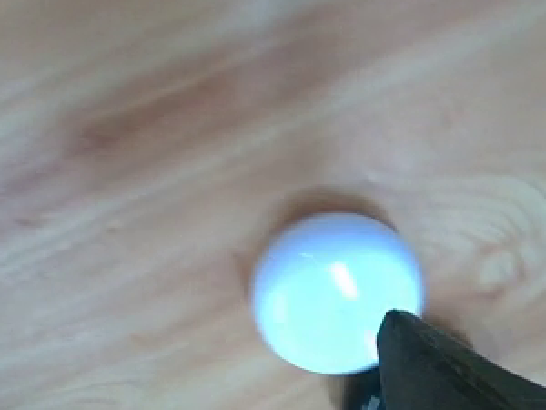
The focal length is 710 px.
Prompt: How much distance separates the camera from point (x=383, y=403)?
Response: 219 millimeters

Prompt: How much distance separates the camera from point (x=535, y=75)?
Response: 207 millimeters

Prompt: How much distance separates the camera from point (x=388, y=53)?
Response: 199 millimeters

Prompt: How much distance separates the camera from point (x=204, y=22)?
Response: 190 millimeters

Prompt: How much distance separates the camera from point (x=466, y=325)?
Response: 233 millimeters

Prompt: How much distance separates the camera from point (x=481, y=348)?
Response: 236 millimeters

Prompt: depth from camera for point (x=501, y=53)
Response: 203 millimeters

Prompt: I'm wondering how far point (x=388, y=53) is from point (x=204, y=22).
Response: 51 millimeters

